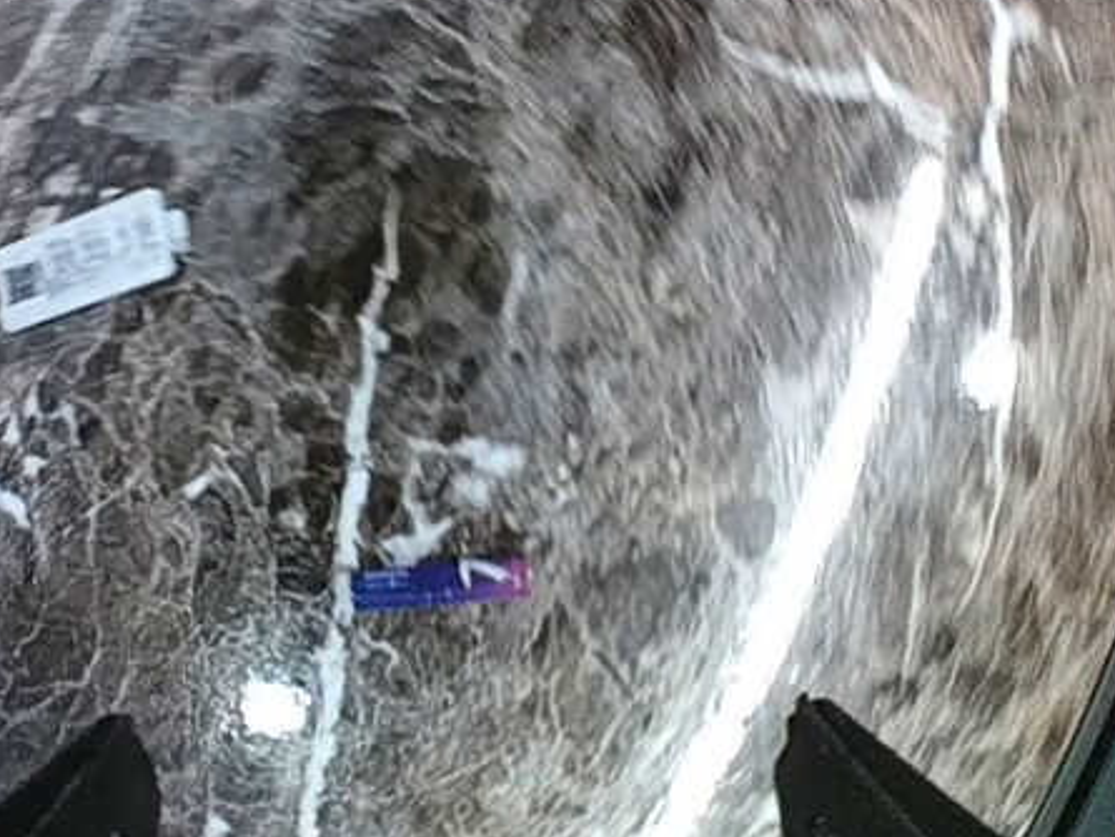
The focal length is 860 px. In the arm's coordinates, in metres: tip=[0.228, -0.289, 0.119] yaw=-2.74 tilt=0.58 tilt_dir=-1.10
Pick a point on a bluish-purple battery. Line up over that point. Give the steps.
Bluish-purple battery: at (474, 580)
Going straight down, the gripper lands at: (488, 601)
Offset right in the image ≈ -0.003 m
Offset up in the image ≈ 0.006 m
Image right, in the arm's axes = (cos(yaw), sin(yaw)) = (cos(-2.74), sin(-2.74)) = (-0.920, -0.391)
Image up, in the arm's axes = (-sin(yaw), cos(yaw)) = (0.391, -0.920)
Move = offset right × image right + offset up × image up = -0.003 × (-0.920, -0.391) + 0.006 × (0.391, -0.920) = (0.005, -0.004) m
New position = tip + move = (0.228, -0.289) + (0.005, -0.004) = (0.233, -0.293) m
Length of the move = √(0.005² + (-0.004)²) = 0.006 m
Already lined up (within 0.02 m)? 0.006 < 0.02, so yes
